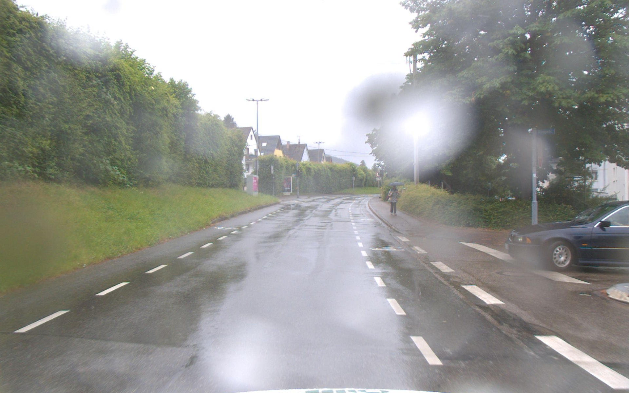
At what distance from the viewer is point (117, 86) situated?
19.1 meters

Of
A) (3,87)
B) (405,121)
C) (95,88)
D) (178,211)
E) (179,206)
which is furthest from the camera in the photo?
(405,121)

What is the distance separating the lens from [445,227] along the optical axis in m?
19.3

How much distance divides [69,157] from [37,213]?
5.16 meters

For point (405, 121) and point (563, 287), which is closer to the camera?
point (563, 287)

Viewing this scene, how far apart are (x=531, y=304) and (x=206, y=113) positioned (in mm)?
29629

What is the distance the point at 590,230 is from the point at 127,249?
33.1ft

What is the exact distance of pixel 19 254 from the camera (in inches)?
367

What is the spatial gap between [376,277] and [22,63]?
10.6m

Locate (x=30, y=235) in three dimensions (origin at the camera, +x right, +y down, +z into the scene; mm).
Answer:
(-5717, 799, 10449)

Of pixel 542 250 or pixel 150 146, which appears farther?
pixel 150 146

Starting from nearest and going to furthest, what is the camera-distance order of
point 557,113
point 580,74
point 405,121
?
point 580,74 < point 557,113 < point 405,121

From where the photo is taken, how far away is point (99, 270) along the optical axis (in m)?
9.98

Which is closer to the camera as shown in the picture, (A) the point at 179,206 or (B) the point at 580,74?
(B) the point at 580,74

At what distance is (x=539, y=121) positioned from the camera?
1796 centimetres

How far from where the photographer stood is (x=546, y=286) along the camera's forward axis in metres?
8.69

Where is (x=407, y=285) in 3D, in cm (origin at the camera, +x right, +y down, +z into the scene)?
(142, 143, 855)

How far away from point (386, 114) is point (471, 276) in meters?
70.7

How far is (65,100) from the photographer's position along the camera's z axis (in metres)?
15.4

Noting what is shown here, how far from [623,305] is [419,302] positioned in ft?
8.96

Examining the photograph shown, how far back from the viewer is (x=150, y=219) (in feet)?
54.4

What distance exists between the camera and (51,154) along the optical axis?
15.1 metres

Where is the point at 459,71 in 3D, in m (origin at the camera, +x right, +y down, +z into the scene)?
(5.51, -4.61, 20.91)
